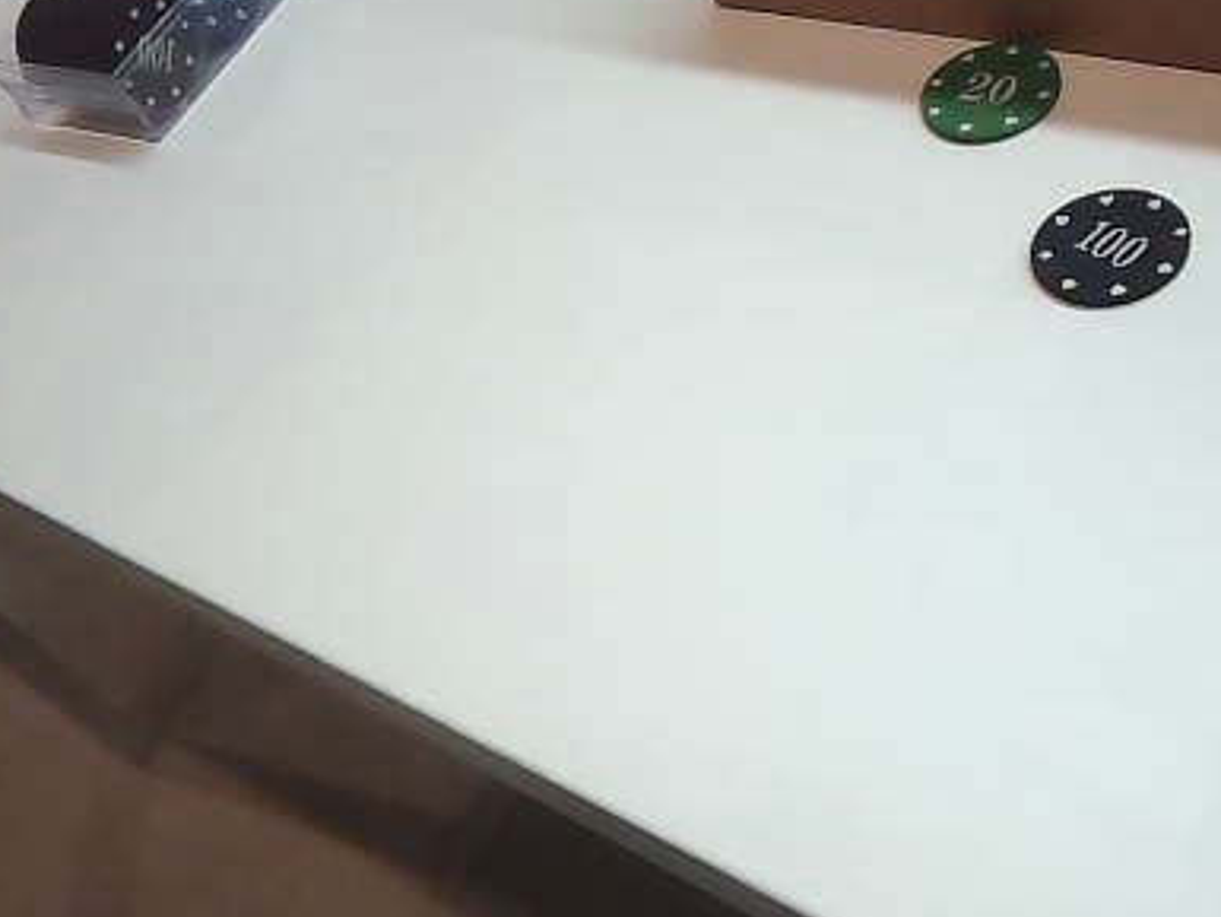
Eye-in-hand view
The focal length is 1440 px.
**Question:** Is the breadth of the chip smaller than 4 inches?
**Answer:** yes

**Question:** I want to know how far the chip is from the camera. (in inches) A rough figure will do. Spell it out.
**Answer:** sixteen inches

